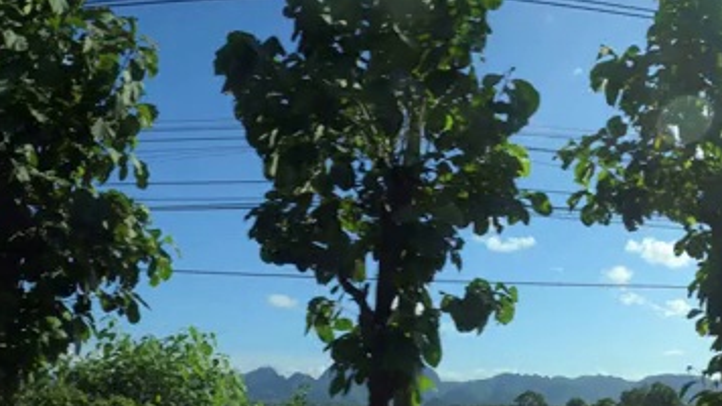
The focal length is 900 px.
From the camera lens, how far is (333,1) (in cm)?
889

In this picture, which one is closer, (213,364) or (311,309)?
(311,309)

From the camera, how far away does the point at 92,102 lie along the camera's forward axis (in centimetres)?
1083

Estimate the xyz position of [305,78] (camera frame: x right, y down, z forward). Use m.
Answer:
(-0.51, -1.18, 8.81)

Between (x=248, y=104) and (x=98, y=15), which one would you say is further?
(x=98, y=15)

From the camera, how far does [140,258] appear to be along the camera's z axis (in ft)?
35.9

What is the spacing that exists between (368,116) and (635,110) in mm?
3214

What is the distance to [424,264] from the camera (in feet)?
29.5

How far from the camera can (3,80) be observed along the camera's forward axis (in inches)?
393

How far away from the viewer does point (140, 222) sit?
11229mm

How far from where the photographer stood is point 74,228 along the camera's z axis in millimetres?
10364

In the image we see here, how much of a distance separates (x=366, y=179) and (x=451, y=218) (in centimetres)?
116

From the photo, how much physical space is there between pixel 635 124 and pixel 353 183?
11.5 ft

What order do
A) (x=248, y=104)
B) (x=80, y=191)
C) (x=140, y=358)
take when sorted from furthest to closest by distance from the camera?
1. (x=140, y=358)
2. (x=80, y=191)
3. (x=248, y=104)

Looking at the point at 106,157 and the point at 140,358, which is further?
the point at 140,358

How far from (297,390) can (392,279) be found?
10.7 ft

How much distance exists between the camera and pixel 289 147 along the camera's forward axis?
9.01 metres

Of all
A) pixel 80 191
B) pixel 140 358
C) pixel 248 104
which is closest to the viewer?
pixel 248 104

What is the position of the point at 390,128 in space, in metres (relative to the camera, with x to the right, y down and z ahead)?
(0.31, -0.75, 9.35)

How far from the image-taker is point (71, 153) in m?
10.9

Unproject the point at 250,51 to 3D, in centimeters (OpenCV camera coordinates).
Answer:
(-103, -143, 889)

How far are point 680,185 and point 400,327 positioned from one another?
373 cm

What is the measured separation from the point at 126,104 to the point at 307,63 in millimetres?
2724
